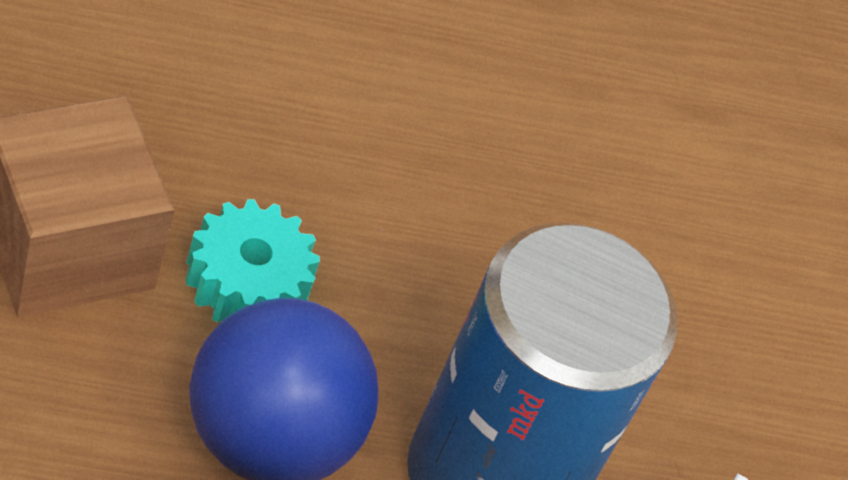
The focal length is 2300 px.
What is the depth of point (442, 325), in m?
0.884
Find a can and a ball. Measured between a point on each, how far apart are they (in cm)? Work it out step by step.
Can: at (547, 360), depth ≈ 73.6 cm
Ball: at (284, 391), depth ≈ 77.7 cm
Gap across the image ≈ 8.8 cm
Depth gap = 77.7 - 73.6 = 4.1 cm
Straight-line distance = √(gap across the image² + depth gap²) = √(8.8² + 4.1²) = 9.7 cm
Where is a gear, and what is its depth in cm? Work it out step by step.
Pixel: (249, 259)
Edges: (188, 271), (315, 239)
Size in pixels = √((315 - 188)² + (271 - 239)²) = 131 px
Real size ≈ 5.0 cm
Distance = focal length · real size / size in pixels = 2300 · 5.0 / 131 = 87.8 cm
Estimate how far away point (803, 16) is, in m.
1.029
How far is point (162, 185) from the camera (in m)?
0.825
